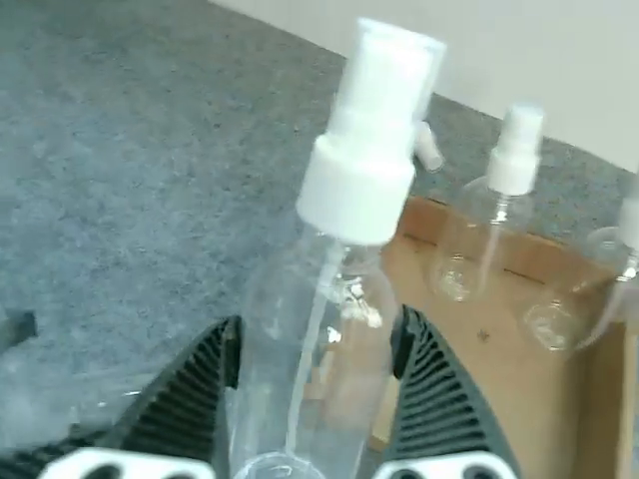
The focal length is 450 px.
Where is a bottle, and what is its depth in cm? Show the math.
Pixel: (491, 210)
Edge pixels: (465, 186), (527, 224)
Apparent size = sqrt((527 - 465)^2 + (224 - 186)^2) = 73 px
Actual size: about 3.9 cm
Depth = focal length * actual size / apparent size = 450 * 3.9 / 73 = 24.0 cm
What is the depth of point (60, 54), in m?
0.458
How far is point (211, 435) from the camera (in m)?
0.085
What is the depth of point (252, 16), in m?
0.504
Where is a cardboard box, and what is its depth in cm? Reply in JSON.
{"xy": [564, 408], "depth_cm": 26.7}
